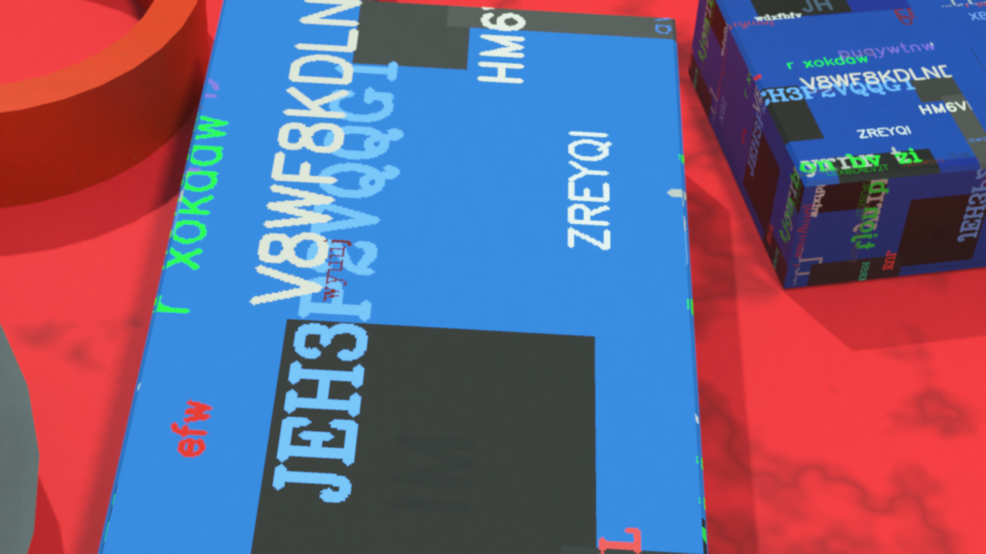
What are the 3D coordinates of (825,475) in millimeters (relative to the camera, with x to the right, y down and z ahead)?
(59, 35, 347)

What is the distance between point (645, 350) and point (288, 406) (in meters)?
0.059

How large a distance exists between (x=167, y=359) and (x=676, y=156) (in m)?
0.102

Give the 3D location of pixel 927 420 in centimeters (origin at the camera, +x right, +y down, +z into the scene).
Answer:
(8.0, 2.6, 35.8)

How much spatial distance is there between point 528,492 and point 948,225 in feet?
0.409

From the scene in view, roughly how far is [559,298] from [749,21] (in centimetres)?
10.0

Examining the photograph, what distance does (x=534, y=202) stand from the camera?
343 mm

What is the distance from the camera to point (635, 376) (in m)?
0.314

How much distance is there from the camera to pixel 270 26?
1.238 feet

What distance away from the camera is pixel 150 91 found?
0.392m

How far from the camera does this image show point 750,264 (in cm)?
38.6

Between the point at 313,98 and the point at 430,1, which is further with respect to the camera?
the point at 430,1

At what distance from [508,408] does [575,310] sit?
25mm

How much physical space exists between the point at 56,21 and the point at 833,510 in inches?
8.14

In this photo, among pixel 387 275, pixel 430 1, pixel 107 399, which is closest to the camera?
pixel 387 275

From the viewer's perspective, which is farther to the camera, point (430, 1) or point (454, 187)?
point (430, 1)

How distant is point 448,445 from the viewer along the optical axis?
0.988 feet

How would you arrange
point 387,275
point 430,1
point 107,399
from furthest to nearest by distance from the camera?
point 430,1
point 107,399
point 387,275

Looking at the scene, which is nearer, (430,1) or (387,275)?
(387,275)

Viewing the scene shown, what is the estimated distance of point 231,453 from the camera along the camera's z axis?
11.73 inches

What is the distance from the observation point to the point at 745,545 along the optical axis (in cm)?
33.4

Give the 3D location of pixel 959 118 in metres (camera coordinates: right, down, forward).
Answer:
(0.091, -0.031, 0.378)

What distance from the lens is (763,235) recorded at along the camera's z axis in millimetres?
389
